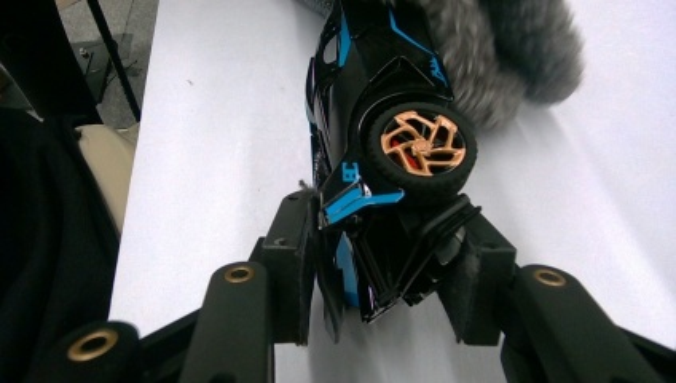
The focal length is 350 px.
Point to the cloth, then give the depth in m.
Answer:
(493, 48), 0.127 m

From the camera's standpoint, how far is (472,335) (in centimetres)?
6.9

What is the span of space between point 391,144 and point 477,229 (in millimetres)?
25

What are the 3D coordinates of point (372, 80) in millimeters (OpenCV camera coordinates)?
(7, -22, 69)

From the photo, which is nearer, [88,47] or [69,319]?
[69,319]

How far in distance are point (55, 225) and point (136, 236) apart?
0.124 metres

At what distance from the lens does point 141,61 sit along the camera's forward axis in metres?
1.179

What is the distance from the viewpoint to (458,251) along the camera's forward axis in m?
0.067

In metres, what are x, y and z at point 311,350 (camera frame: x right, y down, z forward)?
(-0.008, 0.050, 0.109)

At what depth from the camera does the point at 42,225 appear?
0.205 meters

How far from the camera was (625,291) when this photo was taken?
0.393 feet

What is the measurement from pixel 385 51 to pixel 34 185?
0.826ft

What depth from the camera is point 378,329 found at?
11.3 cm

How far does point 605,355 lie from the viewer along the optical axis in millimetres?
46

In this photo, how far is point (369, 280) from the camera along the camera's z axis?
75mm

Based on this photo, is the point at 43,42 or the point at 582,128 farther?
the point at 43,42

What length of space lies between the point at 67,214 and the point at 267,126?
0.509 ft

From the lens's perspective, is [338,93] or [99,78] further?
[99,78]
